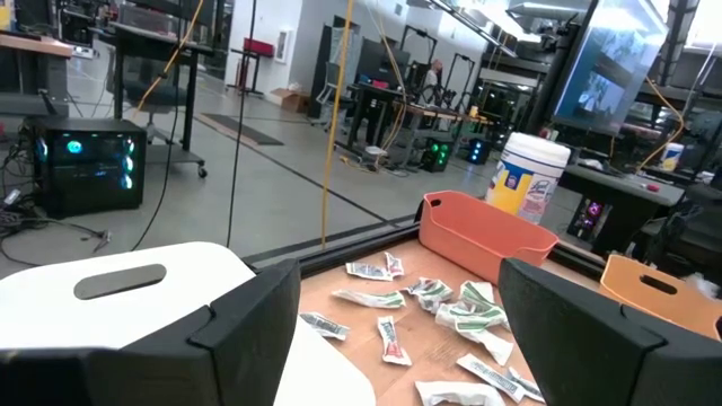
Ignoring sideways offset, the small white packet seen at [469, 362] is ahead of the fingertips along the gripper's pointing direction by 181 mm.
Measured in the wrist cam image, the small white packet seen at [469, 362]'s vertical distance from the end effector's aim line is 204 mm down.
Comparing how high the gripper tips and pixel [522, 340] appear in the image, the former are higher.
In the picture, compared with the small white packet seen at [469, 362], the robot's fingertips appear higher.
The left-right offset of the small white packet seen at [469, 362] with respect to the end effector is 91 mm right.
